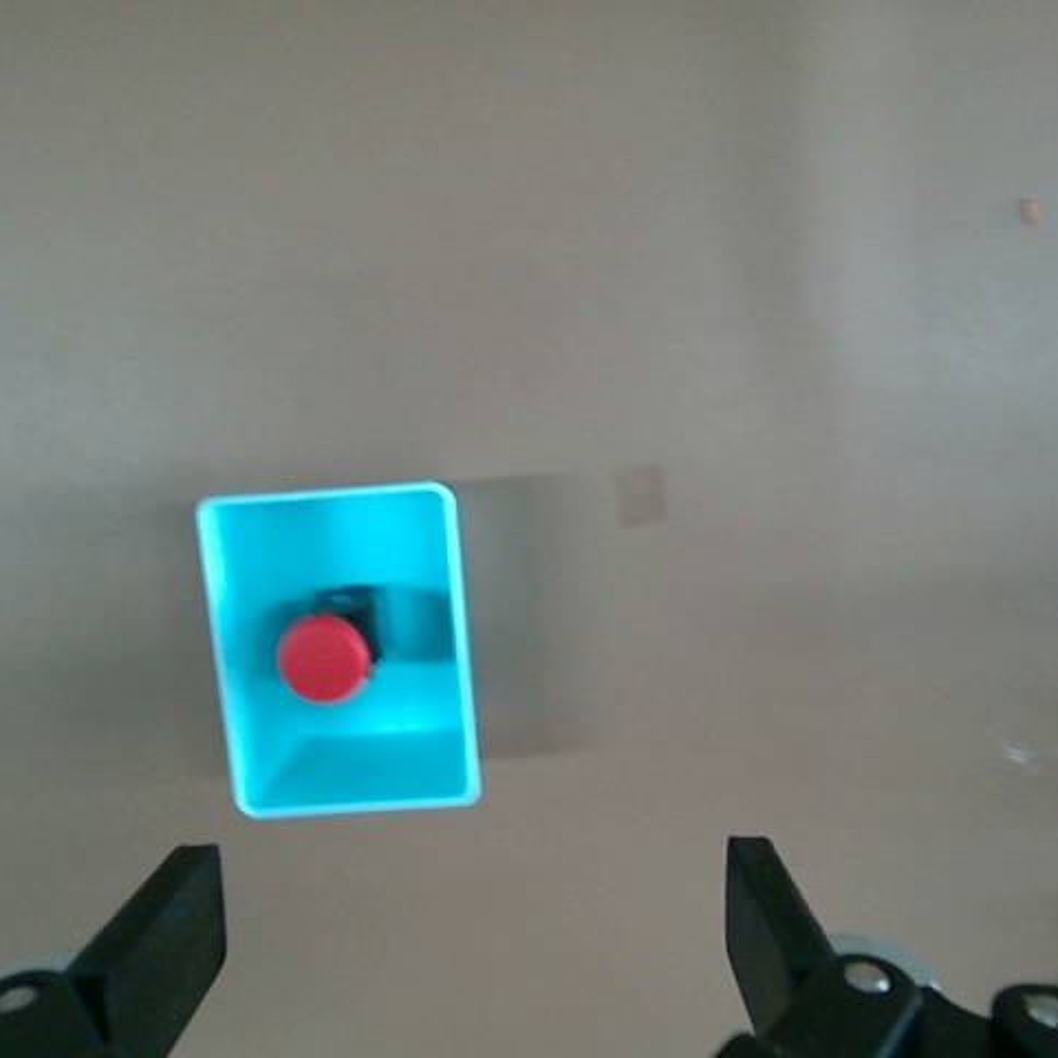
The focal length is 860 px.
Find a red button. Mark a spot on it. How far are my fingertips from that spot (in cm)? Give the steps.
Where the fingertips would meet: pixel (480, 861), depth ≈ 16.4 cm
Red button: pixel (322, 655), depth ≈ 36.3 cm
Ahead = object depth - fingertip depth = 36.3 - 16.4 = 19.9 cm
Right of the fingertips ≈ -7.9 cm
Down from the fingertips ≈ -1.2 cm
Total distance = sqrt(ahead^2 + right^2 + down^2) = sqrt(19.9^2 + (-7.9)^2 + (-1.2)^2) = 21.4 cm
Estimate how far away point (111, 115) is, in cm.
40.4
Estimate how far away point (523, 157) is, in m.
0.405
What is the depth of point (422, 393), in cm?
42.3
